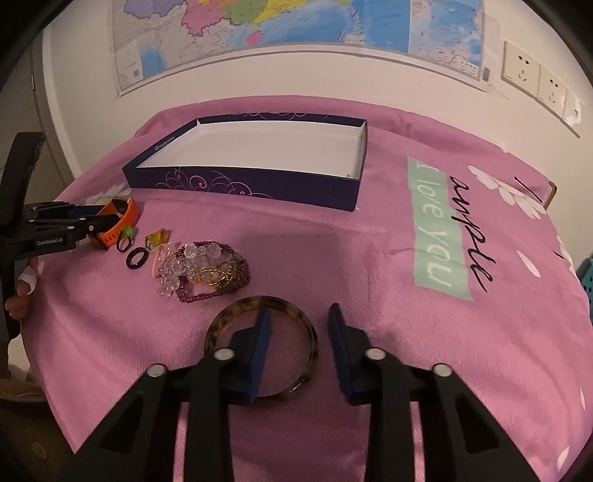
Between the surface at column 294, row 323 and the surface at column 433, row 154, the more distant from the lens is the surface at column 433, row 154.
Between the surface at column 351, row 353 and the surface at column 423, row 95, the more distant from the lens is the surface at column 423, row 95.
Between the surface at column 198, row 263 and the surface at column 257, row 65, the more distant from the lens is the surface at column 257, row 65.
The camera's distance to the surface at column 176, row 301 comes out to 5 inches.
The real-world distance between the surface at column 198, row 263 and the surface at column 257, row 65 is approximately 17 inches.
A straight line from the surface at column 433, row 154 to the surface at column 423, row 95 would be 5 inches long.
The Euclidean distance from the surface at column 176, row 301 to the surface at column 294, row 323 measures 3 inches.
